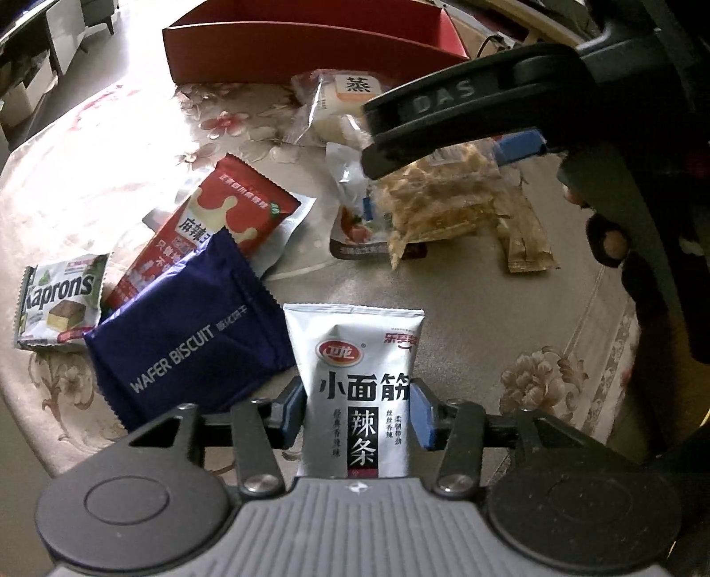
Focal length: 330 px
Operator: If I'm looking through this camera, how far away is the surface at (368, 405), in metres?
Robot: 0.12
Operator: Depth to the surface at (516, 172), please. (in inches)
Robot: 10
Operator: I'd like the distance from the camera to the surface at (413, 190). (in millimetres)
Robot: 178
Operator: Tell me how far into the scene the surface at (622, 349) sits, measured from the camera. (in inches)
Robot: 9
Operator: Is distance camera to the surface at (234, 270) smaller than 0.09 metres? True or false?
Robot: false
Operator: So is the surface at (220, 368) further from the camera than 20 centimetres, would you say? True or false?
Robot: false
